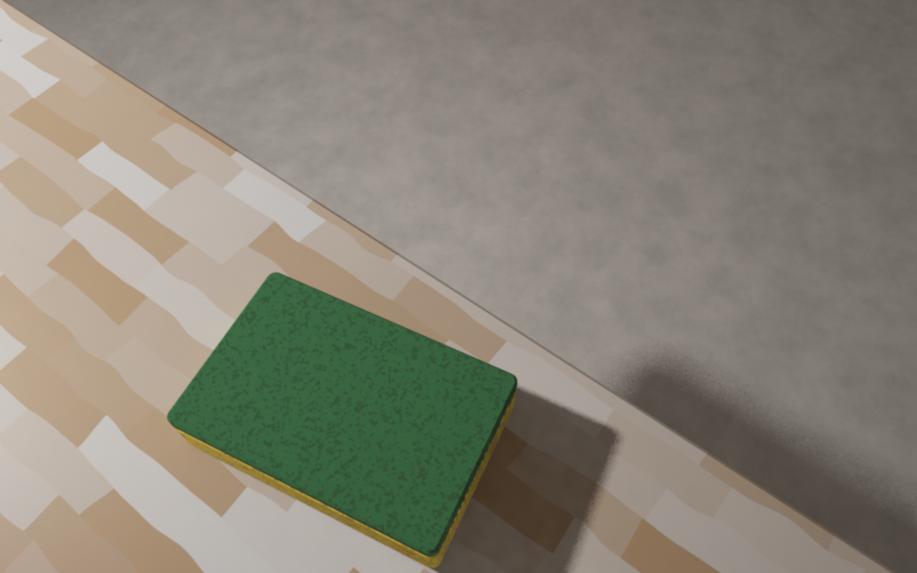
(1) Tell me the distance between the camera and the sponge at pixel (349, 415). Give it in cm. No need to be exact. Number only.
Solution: 25
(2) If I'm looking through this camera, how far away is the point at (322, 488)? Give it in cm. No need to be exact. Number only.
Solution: 24
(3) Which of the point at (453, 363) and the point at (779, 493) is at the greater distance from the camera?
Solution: point at (779, 493)
